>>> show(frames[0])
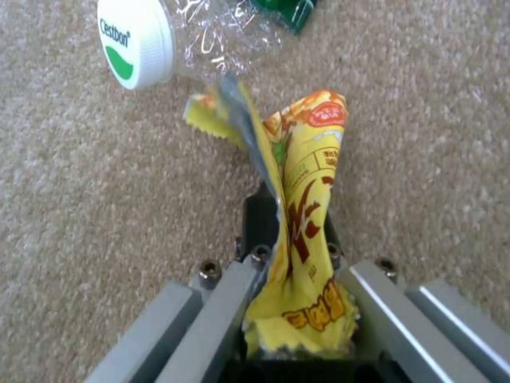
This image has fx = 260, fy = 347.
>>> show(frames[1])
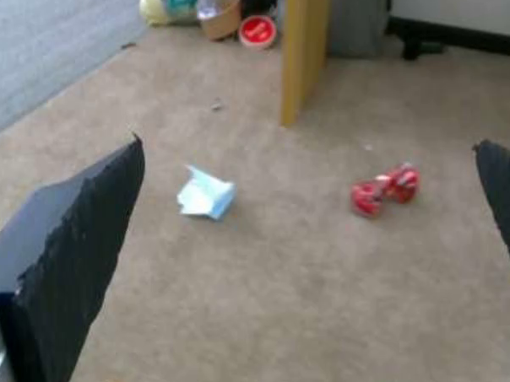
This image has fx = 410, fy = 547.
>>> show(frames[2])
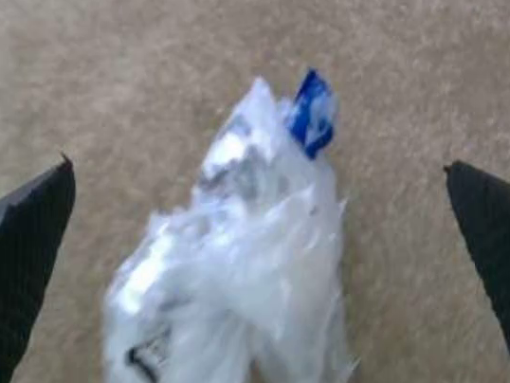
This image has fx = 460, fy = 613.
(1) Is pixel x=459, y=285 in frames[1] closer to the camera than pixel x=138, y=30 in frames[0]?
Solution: no
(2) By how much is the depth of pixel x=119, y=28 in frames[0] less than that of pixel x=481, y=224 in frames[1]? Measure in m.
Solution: 0.593 m
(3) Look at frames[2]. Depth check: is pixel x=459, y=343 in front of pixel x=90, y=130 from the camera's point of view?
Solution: yes
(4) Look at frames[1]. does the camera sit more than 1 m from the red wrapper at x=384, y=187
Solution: no
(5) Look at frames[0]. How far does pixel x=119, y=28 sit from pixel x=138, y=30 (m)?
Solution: about 0.013 m
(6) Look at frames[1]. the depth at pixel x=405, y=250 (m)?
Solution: about 0.669 m
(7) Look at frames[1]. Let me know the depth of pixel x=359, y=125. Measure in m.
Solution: about 0.949 m
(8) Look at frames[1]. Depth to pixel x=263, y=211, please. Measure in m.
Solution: about 0.735 m
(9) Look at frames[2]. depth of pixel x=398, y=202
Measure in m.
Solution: about 0.248 m
